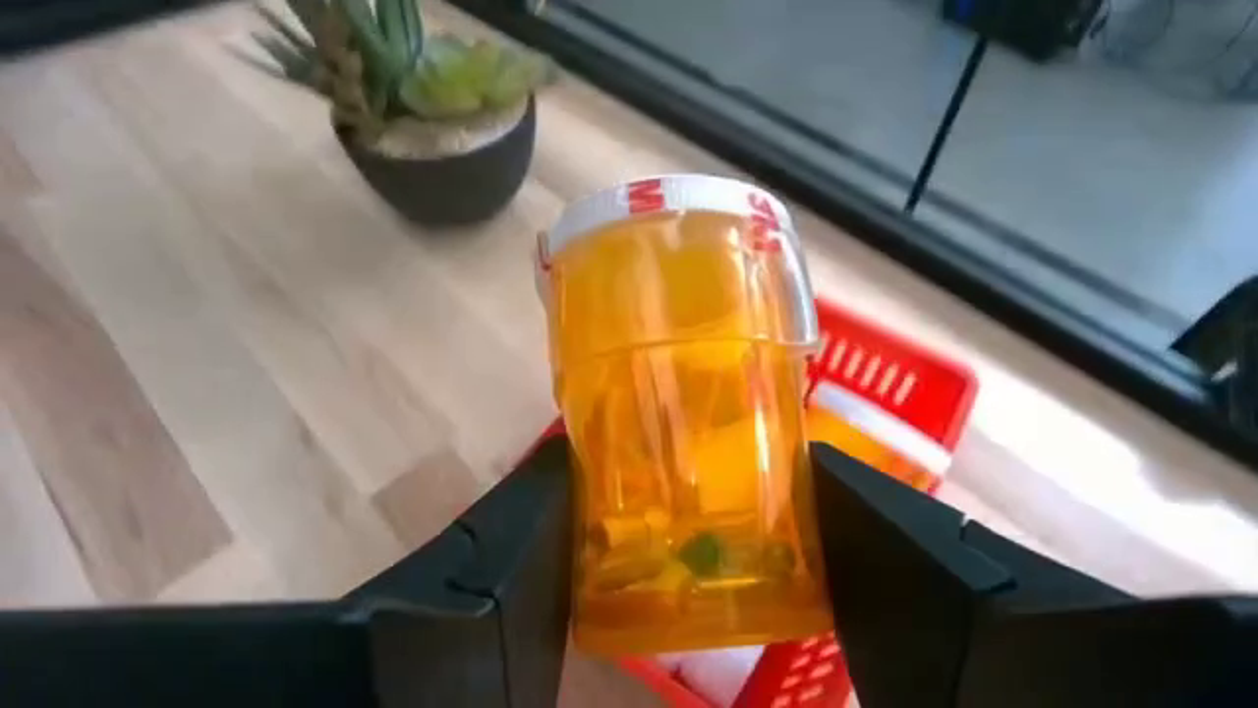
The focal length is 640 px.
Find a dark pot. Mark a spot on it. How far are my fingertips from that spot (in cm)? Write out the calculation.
Where the fingertips would meet: at (703, 461), depth ≈ 10.9 cm
Dark pot: at (447, 189), depth ≈ 31.4 cm
Ahead = object depth - fingertip depth = 31.4 - 10.9 = 20.5 cm
Right of the fingertips ≈ -10.7 cm
Down from the fingertips ≈ -9.9 cm
Straight-line distance = √(ahead² + right² + down²) = √(20.5² + (-10.7)² + (-9.9)²) = 25.2 cm
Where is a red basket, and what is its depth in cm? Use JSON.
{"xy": [914, 384], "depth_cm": 23.7}
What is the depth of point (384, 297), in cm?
31.8
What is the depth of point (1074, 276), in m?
1.588
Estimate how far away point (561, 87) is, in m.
0.445
